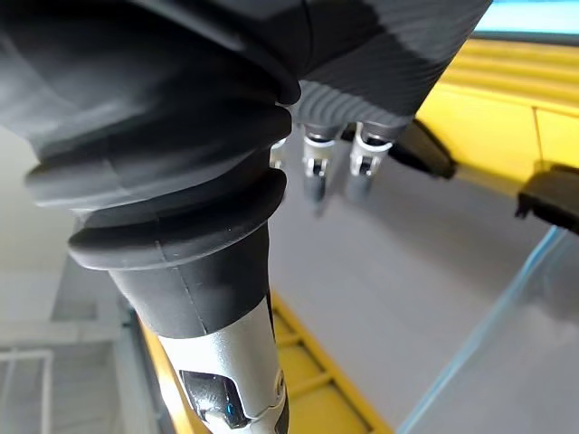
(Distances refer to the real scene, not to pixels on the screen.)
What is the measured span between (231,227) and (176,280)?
24 mm

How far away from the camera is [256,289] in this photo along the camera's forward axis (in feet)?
0.28

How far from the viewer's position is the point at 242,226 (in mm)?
63

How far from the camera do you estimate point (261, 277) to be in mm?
86

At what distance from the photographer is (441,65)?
0.08m

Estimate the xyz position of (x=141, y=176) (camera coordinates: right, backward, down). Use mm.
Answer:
(-26, -51, -10)

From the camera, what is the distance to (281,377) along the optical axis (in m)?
0.11

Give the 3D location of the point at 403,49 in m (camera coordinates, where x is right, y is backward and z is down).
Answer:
(0.032, -0.074, -0.049)

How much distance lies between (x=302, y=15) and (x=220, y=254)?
2.25 inches

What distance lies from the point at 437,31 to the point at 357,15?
2.3 centimetres

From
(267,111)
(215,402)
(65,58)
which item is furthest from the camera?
(215,402)

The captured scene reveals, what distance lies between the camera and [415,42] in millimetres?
73

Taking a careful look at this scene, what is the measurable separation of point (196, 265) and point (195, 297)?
0.01 metres

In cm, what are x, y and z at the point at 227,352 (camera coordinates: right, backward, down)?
(-1.8, -8.8, 4.0)

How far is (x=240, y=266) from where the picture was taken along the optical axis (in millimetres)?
76

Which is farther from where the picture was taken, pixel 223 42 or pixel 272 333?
pixel 272 333

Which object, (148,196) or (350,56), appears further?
(350,56)

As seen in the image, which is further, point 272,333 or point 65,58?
point 272,333

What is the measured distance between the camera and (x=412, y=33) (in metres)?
0.07

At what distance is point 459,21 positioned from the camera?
70 millimetres

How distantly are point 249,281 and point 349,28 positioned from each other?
2.87 inches

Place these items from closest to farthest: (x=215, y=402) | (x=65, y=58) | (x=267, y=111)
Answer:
(x=65, y=58), (x=267, y=111), (x=215, y=402)
